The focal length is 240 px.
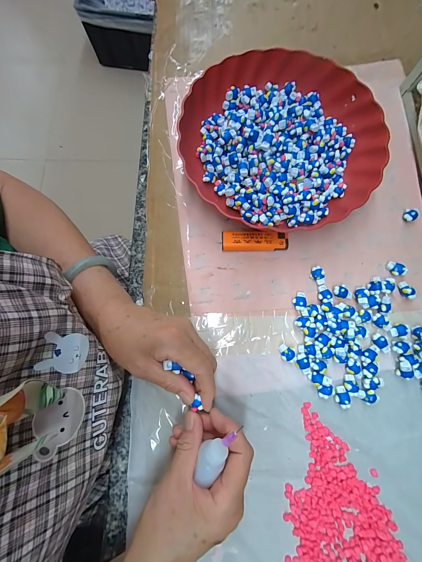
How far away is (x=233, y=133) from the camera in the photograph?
297mm

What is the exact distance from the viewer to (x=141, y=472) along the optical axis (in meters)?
0.250

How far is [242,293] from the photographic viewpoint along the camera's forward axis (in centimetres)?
29.0

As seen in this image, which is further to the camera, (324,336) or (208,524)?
(324,336)

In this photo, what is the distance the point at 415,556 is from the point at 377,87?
1.878 feet

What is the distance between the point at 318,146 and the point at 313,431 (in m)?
0.342

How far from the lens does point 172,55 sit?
14.82 inches

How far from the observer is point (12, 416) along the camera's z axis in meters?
0.164

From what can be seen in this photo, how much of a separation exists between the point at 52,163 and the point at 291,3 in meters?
1.340

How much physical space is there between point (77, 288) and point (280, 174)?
26.5 cm

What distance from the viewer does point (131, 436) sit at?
261 mm

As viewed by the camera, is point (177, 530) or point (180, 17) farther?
point (180, 17)

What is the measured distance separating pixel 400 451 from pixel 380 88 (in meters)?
0.479

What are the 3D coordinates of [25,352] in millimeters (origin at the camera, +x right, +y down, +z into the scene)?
(-134, 51, 173)

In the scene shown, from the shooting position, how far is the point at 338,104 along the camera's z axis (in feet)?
1.057

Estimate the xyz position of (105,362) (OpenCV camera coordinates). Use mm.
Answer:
(-100, 77, 227)

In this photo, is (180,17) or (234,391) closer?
(234,391)

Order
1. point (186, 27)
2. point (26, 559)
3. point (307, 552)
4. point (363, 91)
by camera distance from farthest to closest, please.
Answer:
1. point (186, 27)
2. point (363, 91)
3. point (307, 552)
4. point (26, 559)

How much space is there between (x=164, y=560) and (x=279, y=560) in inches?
5.48

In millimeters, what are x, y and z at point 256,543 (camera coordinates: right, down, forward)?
(45, 263, 240)

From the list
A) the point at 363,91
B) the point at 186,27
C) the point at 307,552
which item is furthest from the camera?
the point at 186,27

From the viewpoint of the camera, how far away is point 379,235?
0.310 metres

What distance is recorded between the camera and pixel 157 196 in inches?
12.58
